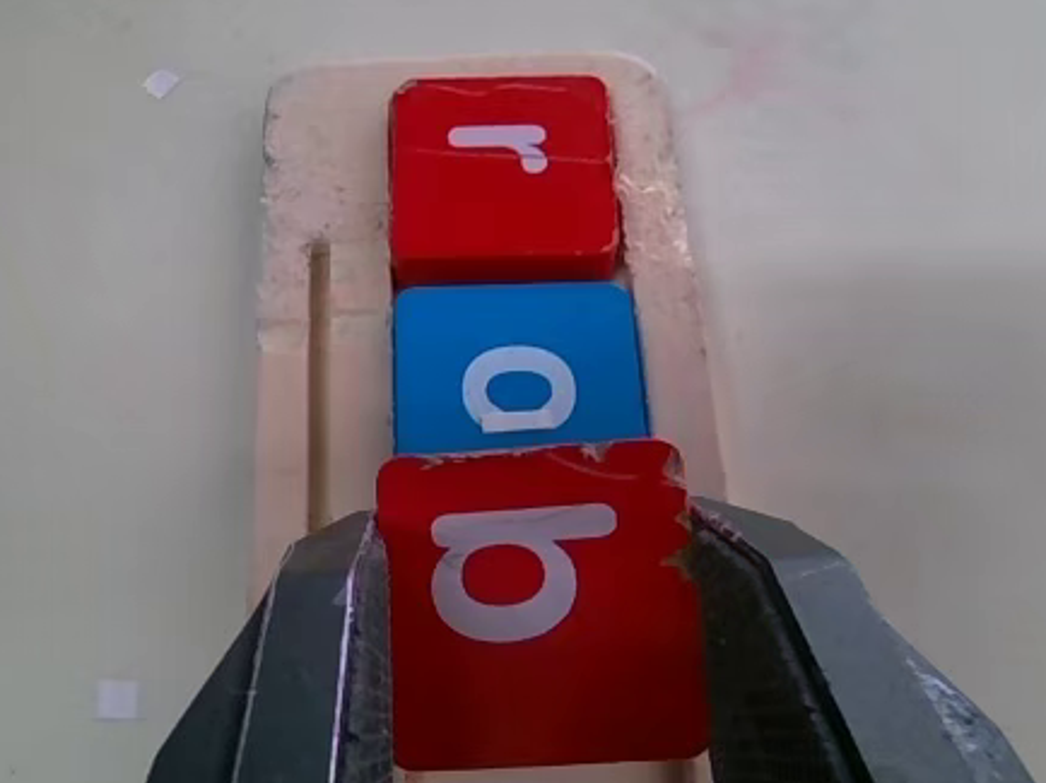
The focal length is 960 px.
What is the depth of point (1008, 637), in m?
0.114
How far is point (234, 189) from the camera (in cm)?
13.9
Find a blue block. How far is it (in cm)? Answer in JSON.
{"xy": [500, 364], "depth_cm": 12.1}
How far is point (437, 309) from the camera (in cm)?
12.4
